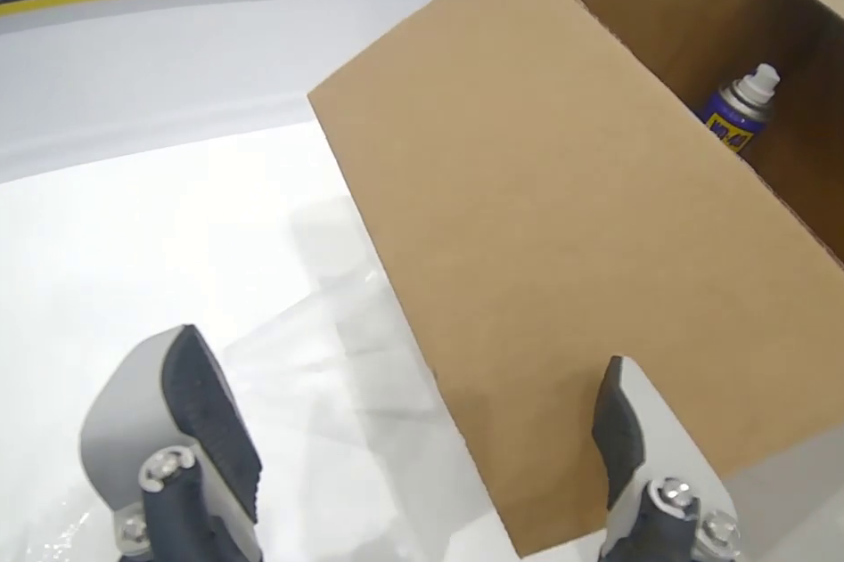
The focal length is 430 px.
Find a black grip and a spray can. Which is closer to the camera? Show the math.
Black grip: pixel (616, 430), depth ≈ 9.9 cm
Spray can: pixel (739, 110), depth ≈ 29.2 cm
Compare the depths: 9.9 < 29.2
Closer: black grip
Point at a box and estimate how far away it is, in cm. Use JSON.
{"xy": [553, 211], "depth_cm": 14.2}
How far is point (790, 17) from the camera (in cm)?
28.6
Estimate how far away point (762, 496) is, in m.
0.250
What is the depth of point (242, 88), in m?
1.354
